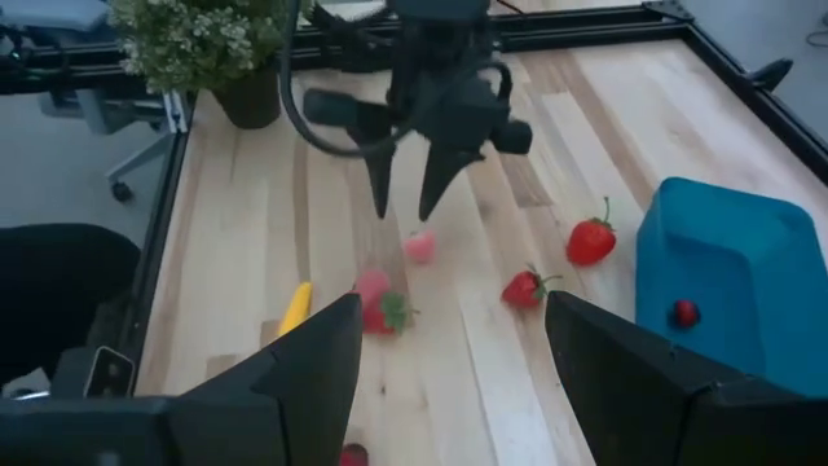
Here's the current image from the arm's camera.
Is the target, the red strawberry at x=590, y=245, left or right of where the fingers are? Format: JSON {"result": "right"}
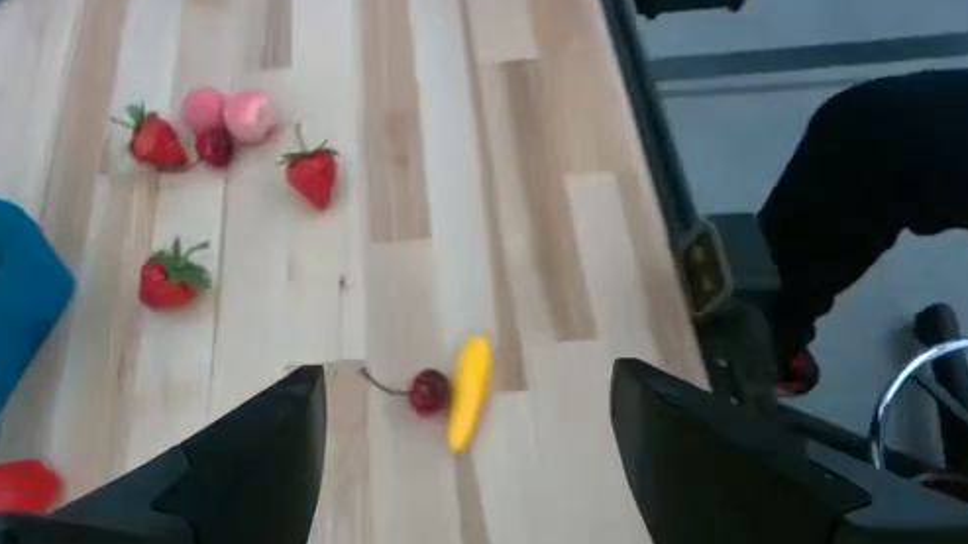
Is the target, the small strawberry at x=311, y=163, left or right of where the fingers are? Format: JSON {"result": "left"}
